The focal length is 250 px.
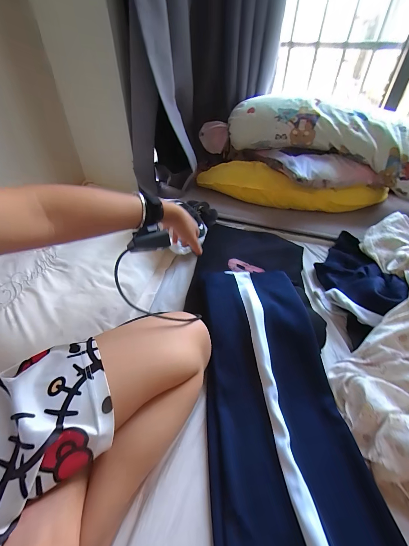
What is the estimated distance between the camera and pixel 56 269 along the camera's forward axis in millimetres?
586

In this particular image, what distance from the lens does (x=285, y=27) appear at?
93.2 cm

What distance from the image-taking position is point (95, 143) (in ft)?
3.896

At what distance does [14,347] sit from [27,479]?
0.875 feet

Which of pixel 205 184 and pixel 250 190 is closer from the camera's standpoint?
pixel 250 190

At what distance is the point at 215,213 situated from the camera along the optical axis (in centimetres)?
80.7

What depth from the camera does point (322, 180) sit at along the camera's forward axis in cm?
76.1

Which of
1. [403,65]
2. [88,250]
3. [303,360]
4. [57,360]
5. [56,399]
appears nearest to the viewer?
[56,399]

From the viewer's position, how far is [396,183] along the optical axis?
30.63 inches

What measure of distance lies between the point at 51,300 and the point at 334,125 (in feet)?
2.958

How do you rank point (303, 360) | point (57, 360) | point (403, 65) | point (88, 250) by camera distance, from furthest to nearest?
point (403, 65) → point (88, 250) → point (303, 360) → point (57, 360)

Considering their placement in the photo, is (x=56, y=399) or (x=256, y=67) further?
(x=256, y=67)

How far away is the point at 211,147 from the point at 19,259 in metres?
0.790

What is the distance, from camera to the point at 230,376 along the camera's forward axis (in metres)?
0.452

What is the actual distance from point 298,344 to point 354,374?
0.104 metres

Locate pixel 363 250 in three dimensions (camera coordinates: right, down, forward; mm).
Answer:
(443, -63, 691)

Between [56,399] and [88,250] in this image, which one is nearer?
[56,399]

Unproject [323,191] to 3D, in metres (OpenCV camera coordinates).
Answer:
(0.381, -0.262, 0.793)

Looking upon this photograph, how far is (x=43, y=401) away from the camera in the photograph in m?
0.312

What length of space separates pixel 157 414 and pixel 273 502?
0.199 m

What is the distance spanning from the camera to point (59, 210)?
0.280 meters

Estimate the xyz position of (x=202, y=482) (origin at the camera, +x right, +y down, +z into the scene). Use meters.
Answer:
(-0.003, 0.309, 0.366)

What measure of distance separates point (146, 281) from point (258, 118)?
636mm
